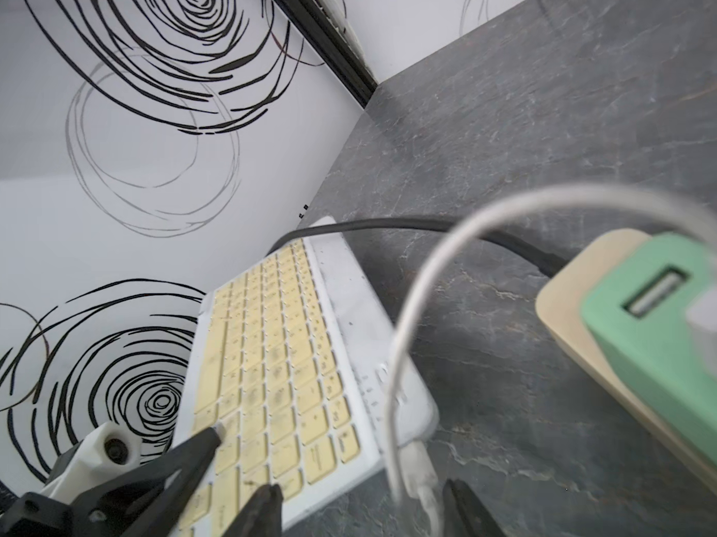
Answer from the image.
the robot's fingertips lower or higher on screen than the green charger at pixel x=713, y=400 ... lower
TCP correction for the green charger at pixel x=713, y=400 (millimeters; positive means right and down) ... (57, -49)
